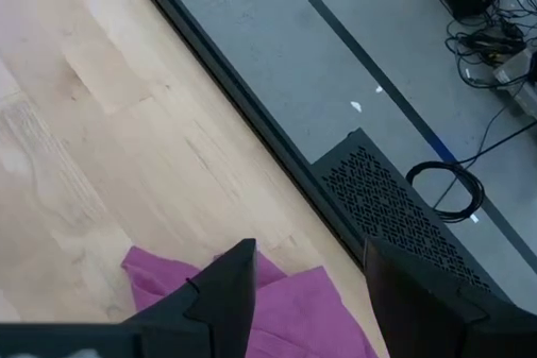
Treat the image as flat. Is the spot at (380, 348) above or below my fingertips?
below
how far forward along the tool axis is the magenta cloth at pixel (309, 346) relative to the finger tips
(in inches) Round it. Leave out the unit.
5
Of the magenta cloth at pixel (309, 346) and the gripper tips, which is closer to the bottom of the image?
the magenta cloth at pixel (309, 346)
